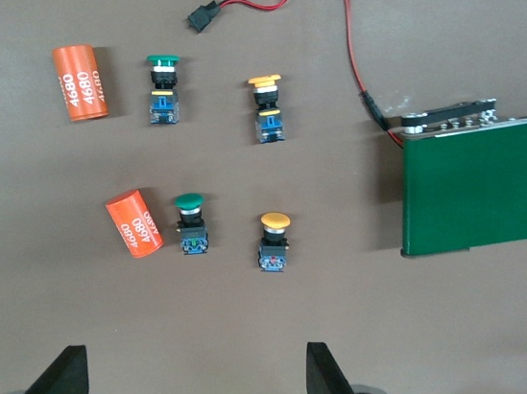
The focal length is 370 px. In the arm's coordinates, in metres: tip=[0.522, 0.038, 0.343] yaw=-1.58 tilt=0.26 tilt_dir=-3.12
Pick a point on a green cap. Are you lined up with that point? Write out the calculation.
Green cap: at (186, 202)
Going straight down, the gripper lands at: (211, 167)
Offset right in the image ≈ -0.034 m
Offset up in the image ≈ -0.037 m
Image right, in the arm's axes = (cos(yaw), sin(yaw)) = (cos(-1.58), sin(-1.58)) = (-0.009, -1.000)
Image up, in the arm's axes = (-sin(yaw), cos(yaw)) = (1.000, -0.009)
Move = offset right × image right + offset up × image up = -0.034 × (-0.009, -1.000) + (-0.037) × (1.000, -0.009) = (-0.037, 0.034) m
Target = tip + move = (0.522, 0.038) + (-0.037, 0.034) = (0.485, 0.072) m
Length of the move = √((-0.037)² + 0.034²) = 0.050 m
Lined up (within 0.02 m)? 0.050 ≥ 0.02, so no
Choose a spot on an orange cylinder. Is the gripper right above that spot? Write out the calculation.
Orange cylinder: at (76, 61)
Going straight down, the gripper lands at: (211, 167)
Offset right in the image ≈ -0.146 m
Offset up in the image ≈ 0.135 m
Image right, in the arm's axes = (cos(yaw), sin(yaw)) = (cos(-1.58), sin(-1.58)) = (-0.009, -1.000)
Image up, in the arm's axes = (-sin(yaw), cos(yaw)) = (1.000, -0.009)
Move = offset right × image right + offset up × image up = -0.146 × (-0.009, -1.000) + 0.135 × (1.000, -0.009) = (0.136, 0.145) m
Target = tip + move = (0.522, 0.038) + (0.136, 0.145) = (0.658, 0.183) m
Length of the move = √(0.136² + 0.145²) = 0.199 m
Lined up (within 0.02 m)? 0.199 ≥ 0.02, so no
